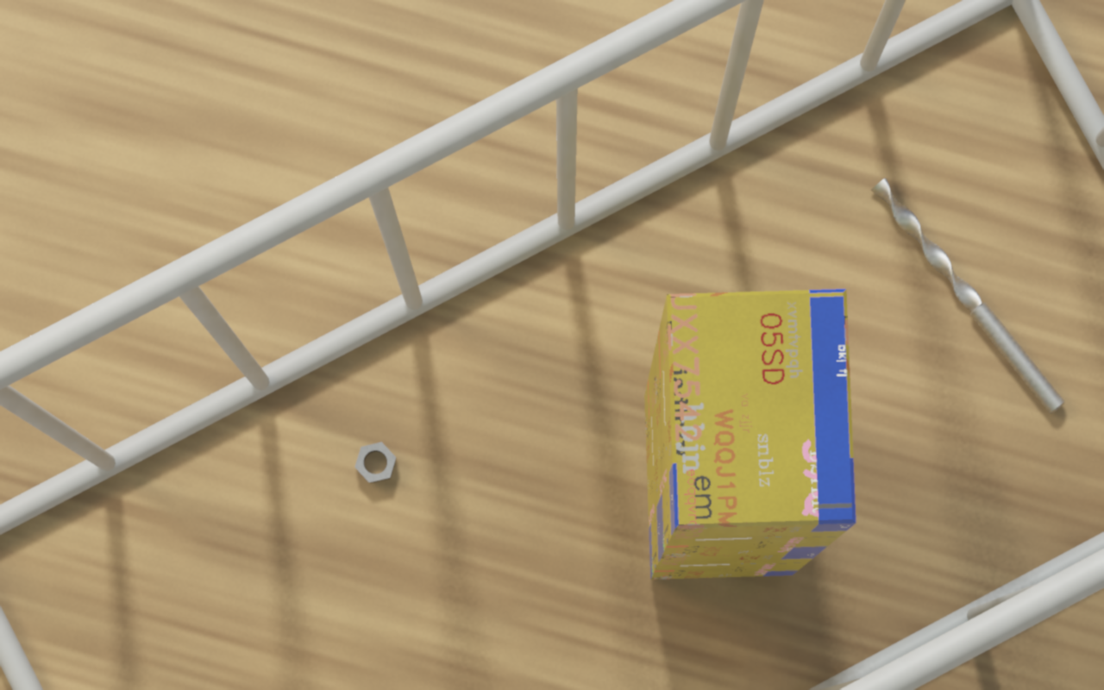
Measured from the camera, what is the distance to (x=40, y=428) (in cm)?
77.8

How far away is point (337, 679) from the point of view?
0.893m

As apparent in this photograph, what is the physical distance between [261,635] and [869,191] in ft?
0.652

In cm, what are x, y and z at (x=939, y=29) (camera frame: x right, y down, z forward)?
(10.3, -8.3, 90.5)

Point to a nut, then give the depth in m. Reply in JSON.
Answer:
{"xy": [368, 451], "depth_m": 0.895}

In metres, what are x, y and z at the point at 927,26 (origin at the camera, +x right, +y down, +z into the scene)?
(0.099, -0.084, 0.905)

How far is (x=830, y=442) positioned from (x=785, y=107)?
0.716 ft

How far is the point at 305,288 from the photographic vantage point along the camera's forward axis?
0.905m

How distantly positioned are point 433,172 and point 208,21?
0.239 feet

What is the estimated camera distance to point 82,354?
903mm

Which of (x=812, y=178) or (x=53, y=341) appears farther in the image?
(x=812, y=178)

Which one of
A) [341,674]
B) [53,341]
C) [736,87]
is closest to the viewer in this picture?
[53,341]

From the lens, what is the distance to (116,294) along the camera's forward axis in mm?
700

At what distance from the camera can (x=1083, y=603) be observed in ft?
2.934

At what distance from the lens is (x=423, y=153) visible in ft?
2.306

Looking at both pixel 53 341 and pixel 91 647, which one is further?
pixel 91 647

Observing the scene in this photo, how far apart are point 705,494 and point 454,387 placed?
0.211 meters

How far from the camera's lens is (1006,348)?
2.945 feet
